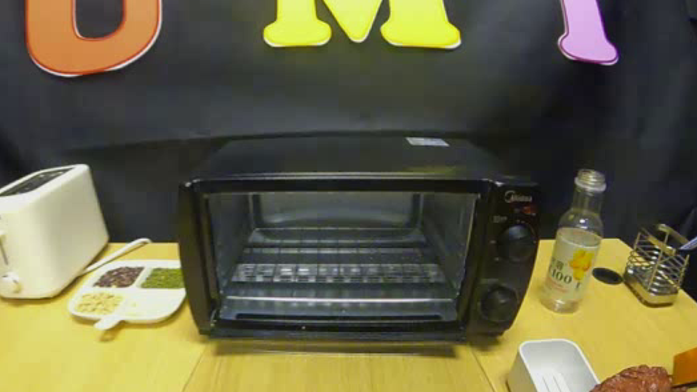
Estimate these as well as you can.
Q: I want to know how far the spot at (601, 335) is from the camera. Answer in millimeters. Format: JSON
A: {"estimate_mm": 419}
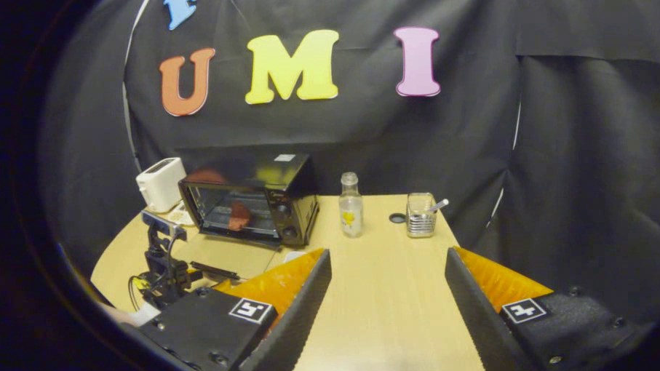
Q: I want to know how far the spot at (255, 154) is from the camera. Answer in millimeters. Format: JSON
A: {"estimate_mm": 829}
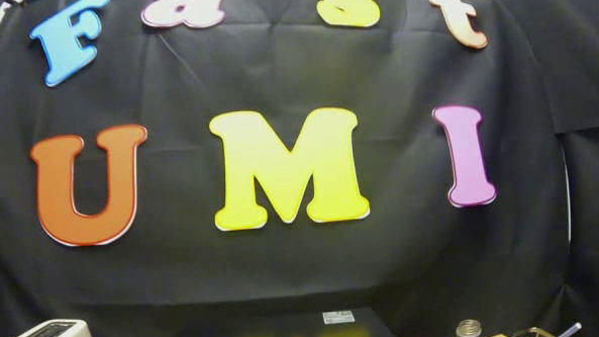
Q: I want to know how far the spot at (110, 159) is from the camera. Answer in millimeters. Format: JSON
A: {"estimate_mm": 628}
